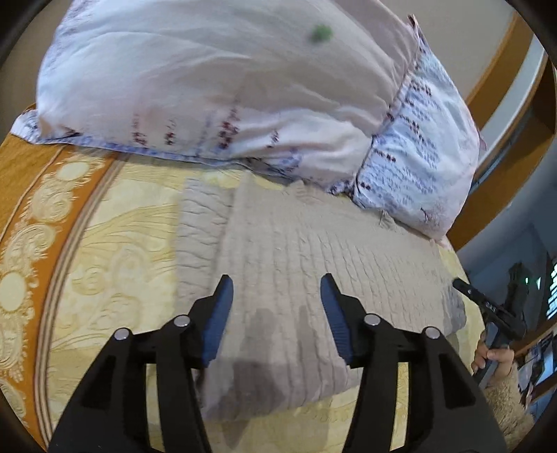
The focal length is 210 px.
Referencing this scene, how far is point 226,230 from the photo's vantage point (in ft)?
0.626

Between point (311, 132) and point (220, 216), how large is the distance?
0.504 feet

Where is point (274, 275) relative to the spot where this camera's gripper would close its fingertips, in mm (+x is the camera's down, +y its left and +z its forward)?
(8, 2, 57)

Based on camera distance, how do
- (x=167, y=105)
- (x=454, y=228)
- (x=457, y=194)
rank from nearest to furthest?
(x=167, y=105) → (x=457, y=194) → (x=454, y=228)

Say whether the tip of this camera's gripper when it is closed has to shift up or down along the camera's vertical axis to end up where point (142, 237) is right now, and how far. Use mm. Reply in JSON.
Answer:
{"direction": "up", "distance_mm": 27}

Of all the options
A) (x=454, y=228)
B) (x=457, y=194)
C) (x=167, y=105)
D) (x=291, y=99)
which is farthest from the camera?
(x=454, y=228)

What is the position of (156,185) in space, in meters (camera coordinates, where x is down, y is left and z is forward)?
(-0.045, 0.129, 0.198)

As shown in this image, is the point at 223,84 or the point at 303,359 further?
the point at 223,84

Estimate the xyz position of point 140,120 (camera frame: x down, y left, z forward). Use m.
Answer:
(-0.110, 0.139, 0.164)

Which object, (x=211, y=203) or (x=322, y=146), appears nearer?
(x=211, y=203)

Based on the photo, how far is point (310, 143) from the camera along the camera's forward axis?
251 millimetres

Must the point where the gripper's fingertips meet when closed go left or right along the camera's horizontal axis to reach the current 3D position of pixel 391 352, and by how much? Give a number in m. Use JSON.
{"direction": "right", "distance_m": 0.040}

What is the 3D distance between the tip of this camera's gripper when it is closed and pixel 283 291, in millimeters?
54

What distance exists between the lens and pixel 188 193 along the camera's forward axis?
0.187 m

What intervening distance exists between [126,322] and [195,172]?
0.182 m

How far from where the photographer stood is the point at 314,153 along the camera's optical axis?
26.4cm

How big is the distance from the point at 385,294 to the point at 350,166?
7.52 inches

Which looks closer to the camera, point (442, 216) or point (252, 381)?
point (252, 381)

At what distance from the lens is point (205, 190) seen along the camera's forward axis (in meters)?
0.200

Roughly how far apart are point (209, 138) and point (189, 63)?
9.0 centimetres

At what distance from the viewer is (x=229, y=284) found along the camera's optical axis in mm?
109

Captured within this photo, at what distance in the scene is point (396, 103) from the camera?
279 millimetres

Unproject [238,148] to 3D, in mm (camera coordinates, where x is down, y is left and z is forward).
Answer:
(-92, 45, 234)

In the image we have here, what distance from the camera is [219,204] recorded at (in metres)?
0.204

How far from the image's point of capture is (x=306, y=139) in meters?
0.247

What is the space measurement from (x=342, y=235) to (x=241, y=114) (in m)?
0.195

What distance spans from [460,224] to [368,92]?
5.700ft
